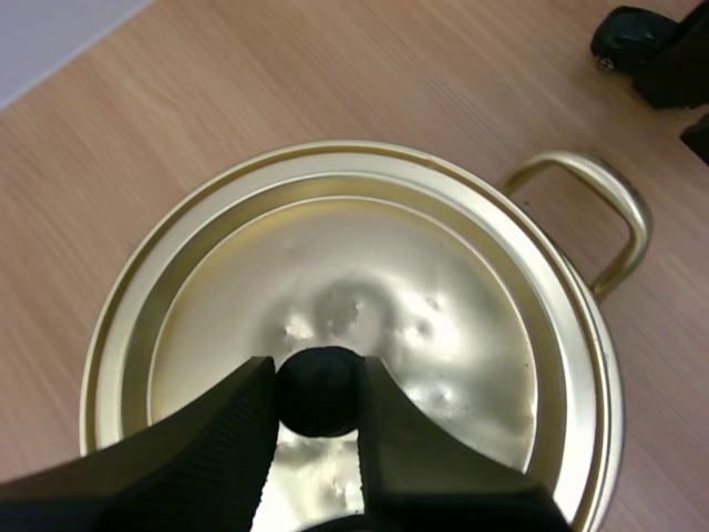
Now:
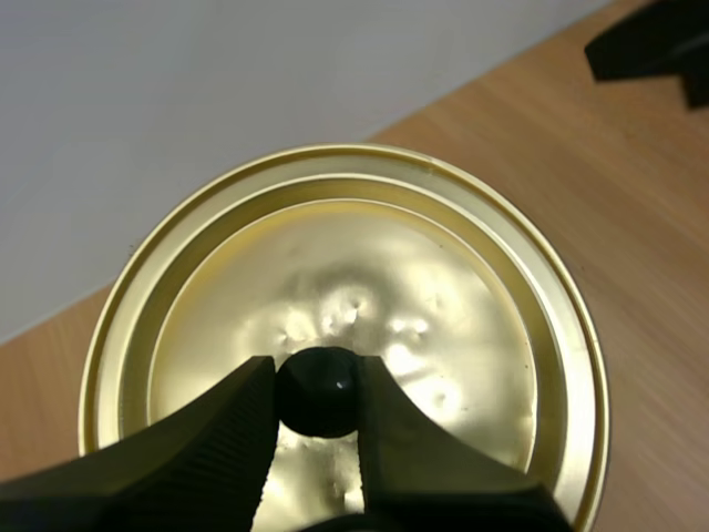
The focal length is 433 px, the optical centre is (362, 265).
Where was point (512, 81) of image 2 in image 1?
out of view
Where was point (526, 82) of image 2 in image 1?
out of view
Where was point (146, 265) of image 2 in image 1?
moved
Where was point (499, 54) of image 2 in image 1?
out of view
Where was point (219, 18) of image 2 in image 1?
out of view
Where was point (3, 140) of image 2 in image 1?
out of view
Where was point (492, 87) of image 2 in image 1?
out of view
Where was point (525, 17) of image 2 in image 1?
out of view
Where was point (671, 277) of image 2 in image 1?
out of view
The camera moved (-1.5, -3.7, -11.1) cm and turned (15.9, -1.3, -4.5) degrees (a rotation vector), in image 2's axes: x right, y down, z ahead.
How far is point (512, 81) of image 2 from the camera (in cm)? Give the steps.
In image 1: out of view, so can't triangulate
Estimated depth ≈ 49.9 cm
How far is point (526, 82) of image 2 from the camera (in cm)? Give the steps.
In image 1: out of view, so can't triangulate
Estimated depth ≈ 49.6 cm
